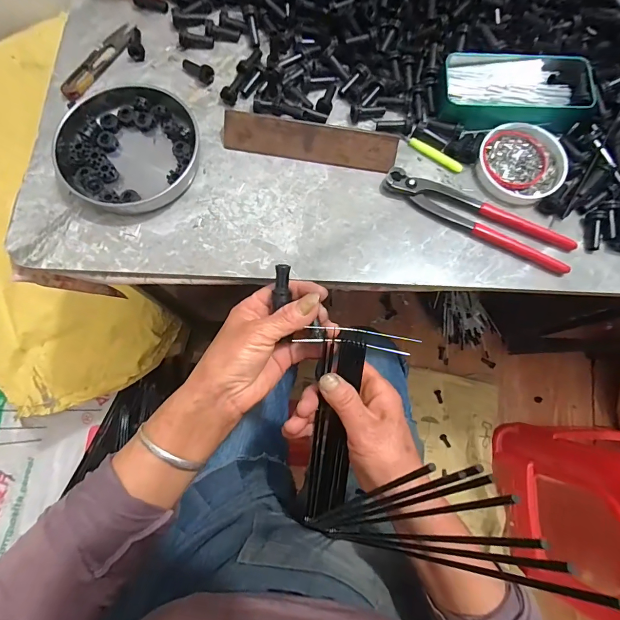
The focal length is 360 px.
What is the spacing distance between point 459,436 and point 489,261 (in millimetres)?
871

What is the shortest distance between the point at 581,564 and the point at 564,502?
0.156 metres

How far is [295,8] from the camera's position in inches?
16.54

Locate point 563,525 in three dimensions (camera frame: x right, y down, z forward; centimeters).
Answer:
(75.6, 64.4, 108.1)

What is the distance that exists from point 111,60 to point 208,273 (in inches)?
11.69

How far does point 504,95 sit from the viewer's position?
15.48 inches

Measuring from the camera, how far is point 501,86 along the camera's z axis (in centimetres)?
39.8

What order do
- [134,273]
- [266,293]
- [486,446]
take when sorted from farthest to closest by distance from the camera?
[486,446]
[134,273]
[266,293]

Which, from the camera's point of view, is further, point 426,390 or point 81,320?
point 426,390

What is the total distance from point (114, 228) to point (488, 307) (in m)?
1.134

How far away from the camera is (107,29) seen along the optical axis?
445 millimetres

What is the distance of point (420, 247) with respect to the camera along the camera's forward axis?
37.0 cm

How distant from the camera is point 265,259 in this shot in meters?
0.364

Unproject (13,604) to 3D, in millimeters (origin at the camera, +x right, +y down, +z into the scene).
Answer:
(-197, 196, 241)

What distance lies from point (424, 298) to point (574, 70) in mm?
830

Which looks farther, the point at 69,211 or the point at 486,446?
the point at 486,446

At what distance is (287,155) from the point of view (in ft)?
1.285

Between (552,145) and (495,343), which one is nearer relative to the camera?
(552,145)

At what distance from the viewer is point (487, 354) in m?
1.149

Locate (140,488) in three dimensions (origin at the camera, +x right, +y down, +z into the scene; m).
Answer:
(-0.126, 0.133, 0.269)

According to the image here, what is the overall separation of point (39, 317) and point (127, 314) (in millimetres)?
180

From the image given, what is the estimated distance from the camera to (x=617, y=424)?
1.110 m

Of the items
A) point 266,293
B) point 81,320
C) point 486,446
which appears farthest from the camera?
point 486,446
